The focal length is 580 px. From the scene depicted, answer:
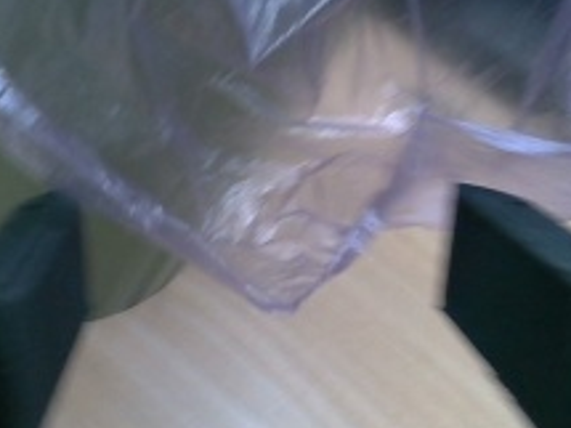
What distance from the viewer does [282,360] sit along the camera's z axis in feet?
0.739

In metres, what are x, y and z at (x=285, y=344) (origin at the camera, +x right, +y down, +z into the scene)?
(-0.001, 0.050, 0.231)

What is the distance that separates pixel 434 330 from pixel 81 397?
6.23 inches

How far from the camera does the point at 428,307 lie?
0.280 meters

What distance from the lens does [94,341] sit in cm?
19.6

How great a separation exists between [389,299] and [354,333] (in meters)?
0.032

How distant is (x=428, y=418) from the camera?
0.237m

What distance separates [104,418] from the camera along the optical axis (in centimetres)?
18.1

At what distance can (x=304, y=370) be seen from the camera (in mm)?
226

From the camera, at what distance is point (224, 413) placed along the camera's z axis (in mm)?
201

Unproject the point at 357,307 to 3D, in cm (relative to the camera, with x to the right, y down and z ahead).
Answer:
(3.0, 4.0, 26.1)

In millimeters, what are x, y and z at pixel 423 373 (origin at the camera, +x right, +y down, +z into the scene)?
(56, 65, 252)

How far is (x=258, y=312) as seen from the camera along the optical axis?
0.235 meters

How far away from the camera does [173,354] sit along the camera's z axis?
0.677 feet
